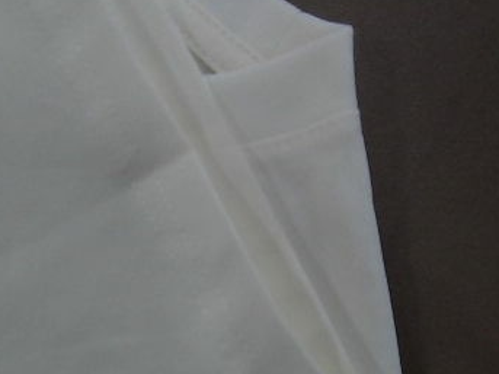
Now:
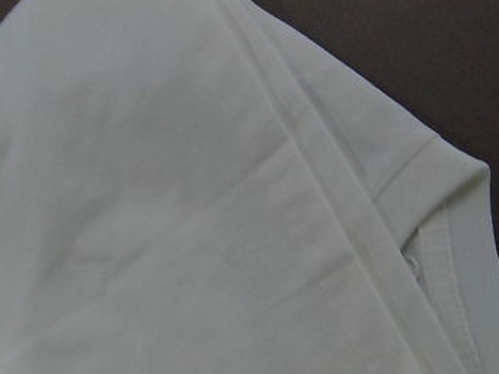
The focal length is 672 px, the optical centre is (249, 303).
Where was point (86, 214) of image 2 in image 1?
out of view
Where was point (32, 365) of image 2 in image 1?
out of view
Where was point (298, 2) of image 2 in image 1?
out of view
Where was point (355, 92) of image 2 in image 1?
out of view
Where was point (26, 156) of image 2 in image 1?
out of view
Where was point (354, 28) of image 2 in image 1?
out of view
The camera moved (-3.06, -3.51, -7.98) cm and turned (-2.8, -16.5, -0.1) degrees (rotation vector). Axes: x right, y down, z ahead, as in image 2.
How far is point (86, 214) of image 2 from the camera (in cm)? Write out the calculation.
Same point in image 1: out of view, so can't triangulate
Depth ~ 30.2 cm
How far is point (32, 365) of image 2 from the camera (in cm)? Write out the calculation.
Same point in image 1: out of view, so can't triangulate
Depth ~ 31.2 cm
